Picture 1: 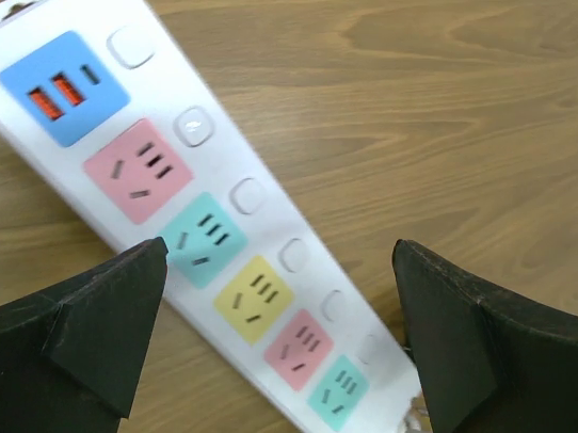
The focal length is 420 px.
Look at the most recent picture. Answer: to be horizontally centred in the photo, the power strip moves right.
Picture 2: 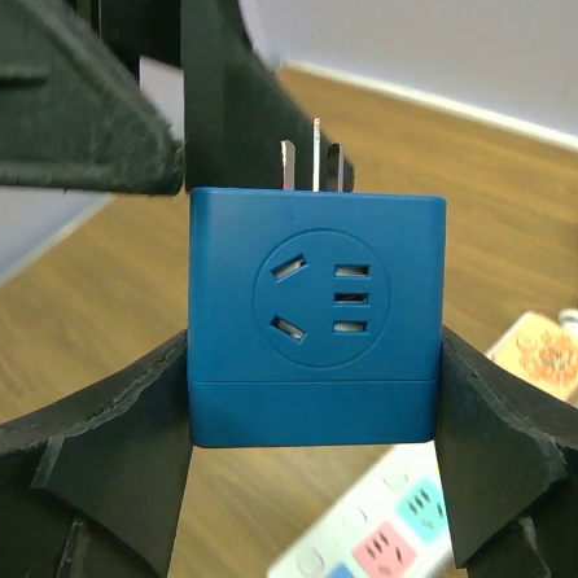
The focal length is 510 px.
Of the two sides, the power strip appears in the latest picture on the right.
